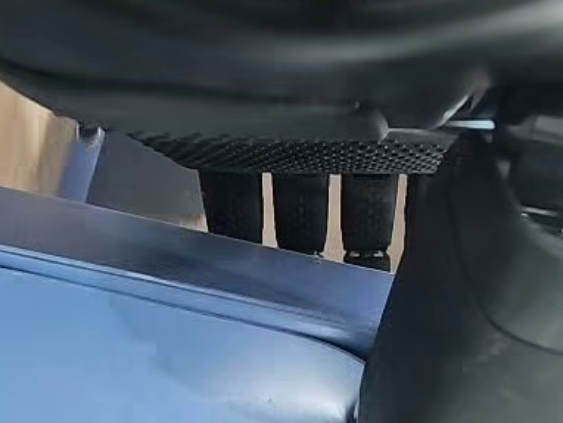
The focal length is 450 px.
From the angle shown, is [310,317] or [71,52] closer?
[71,52]

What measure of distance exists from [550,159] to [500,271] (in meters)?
0.017

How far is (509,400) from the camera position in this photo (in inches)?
2.48

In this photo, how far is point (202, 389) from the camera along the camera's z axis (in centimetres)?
10.9

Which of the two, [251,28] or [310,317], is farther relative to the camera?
[310,317]

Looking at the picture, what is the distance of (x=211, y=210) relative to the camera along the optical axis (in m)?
0.150

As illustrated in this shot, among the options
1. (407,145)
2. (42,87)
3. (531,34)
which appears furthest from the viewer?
(407,145)

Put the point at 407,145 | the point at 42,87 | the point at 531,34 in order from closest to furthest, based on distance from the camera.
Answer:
the point at 531,34, the point at 42,87, the point at 407,145

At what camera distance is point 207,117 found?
6.8 cm

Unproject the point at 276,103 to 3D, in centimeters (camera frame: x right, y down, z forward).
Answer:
(0.0, -1.4, 6.3)

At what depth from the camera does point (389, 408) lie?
76 millimetres

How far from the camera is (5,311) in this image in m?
0.105

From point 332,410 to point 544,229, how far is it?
0.075m

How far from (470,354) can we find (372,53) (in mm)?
44

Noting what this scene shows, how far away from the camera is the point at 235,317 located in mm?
99

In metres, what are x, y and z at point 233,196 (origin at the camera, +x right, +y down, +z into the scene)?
(-0.015, -0.004, 0.146)

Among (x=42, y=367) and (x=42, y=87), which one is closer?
(x=42, y=87)

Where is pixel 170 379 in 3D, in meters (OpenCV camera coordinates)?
(-0.026, 0.040, 0.108)

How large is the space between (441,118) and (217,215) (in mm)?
96

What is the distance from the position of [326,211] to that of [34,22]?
0.331ft

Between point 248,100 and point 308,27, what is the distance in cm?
1.5

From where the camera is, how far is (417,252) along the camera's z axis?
69 mm

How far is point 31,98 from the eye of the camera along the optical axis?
7.1cm
